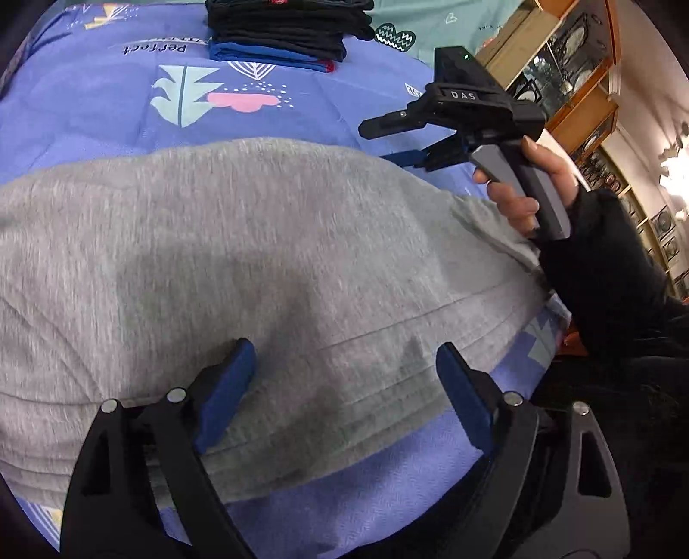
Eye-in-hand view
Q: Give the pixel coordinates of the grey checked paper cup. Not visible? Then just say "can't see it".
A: can't see it
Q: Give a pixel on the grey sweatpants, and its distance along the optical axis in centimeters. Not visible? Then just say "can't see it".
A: (x=258, y=257), 12.6 centimeters
